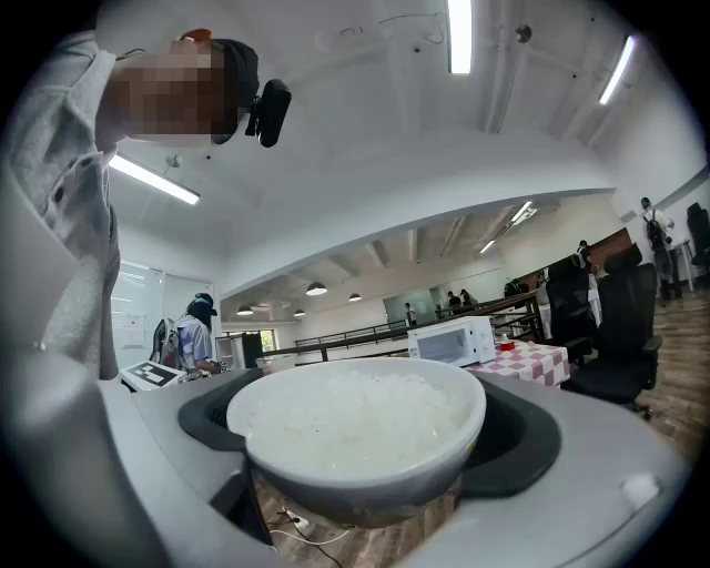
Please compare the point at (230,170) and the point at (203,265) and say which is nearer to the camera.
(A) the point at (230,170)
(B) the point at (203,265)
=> A
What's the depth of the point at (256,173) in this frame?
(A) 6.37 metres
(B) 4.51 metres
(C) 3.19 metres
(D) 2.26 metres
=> D
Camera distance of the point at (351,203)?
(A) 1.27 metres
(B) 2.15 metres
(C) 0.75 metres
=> B
